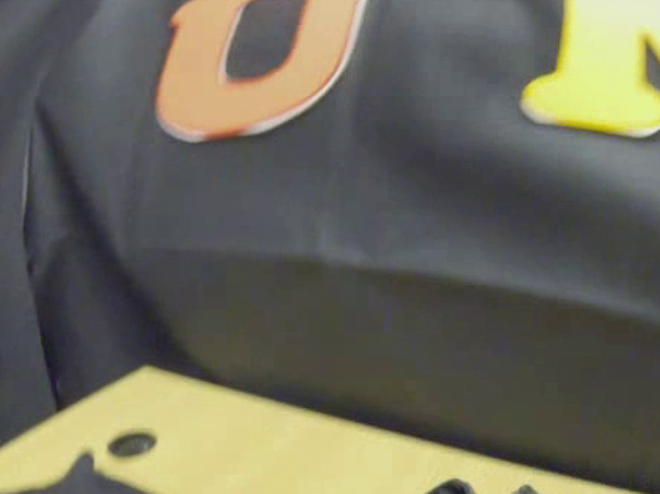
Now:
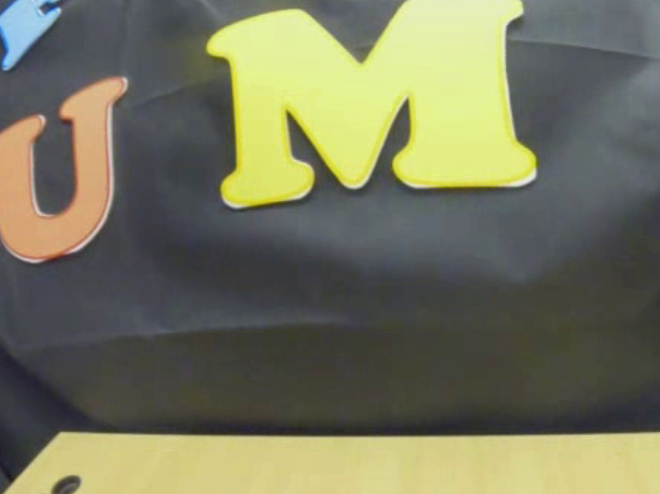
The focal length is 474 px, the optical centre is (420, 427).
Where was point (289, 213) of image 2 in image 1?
[619, 151]
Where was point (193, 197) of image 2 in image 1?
[472, 92]
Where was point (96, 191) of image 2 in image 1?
[319, 63]
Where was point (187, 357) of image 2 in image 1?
[384, 309]
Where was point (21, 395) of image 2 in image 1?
[110, 308]
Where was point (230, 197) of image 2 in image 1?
[535, 104]
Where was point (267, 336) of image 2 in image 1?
[531, 308]
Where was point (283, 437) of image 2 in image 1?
[484, 460]
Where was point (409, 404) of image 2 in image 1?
out of view
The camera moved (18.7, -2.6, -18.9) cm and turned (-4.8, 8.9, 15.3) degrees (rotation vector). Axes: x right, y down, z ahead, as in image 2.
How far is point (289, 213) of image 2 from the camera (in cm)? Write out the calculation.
Same point in image 1: (619, 151)
Lens distortion: too large to triangulate
Estimated depth ≈ 46.3 cm
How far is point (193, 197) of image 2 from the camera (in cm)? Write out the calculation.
Same point in image 1: (472, 92)
Lens distortion: too large to triangulate
Estimated depth ≈ 45.4 cm
